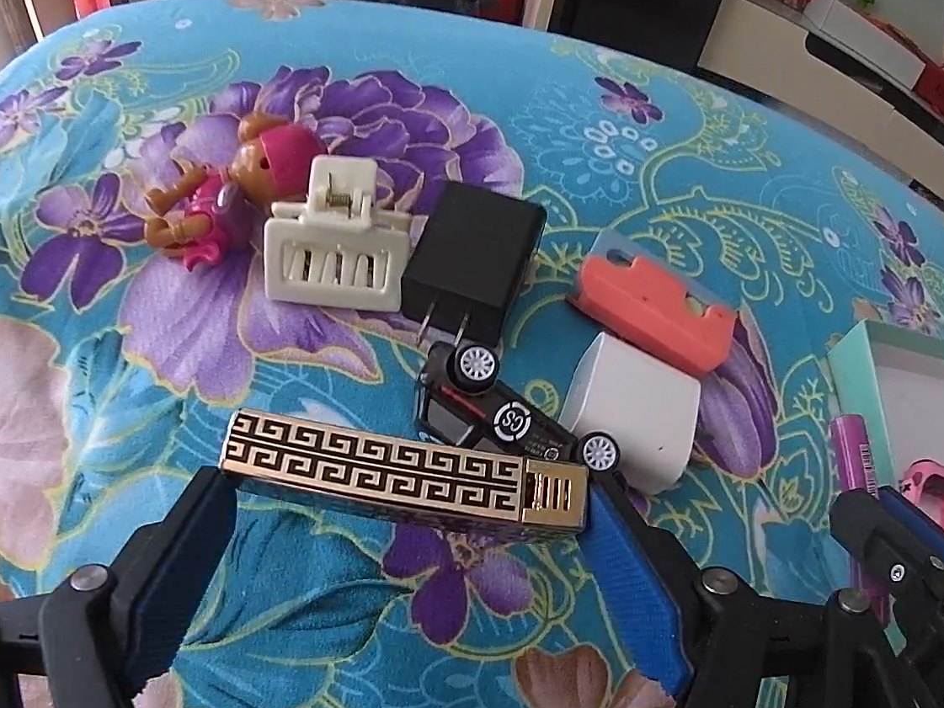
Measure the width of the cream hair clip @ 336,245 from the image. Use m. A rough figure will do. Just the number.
0.05
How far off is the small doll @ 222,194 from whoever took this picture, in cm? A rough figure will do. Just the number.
18
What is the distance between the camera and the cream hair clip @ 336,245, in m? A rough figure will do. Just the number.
0.18
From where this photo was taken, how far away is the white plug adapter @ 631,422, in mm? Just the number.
148
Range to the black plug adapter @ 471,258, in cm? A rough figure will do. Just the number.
18
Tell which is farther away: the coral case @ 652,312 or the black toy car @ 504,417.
coral case
